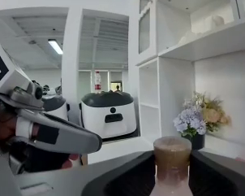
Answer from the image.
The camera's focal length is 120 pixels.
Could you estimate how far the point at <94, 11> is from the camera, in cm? 182.0
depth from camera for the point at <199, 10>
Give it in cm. 49.5
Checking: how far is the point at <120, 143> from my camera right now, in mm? 799
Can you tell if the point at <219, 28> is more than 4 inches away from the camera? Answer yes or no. Yes
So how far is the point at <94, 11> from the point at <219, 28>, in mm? 2102
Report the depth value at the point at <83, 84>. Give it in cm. 525.6
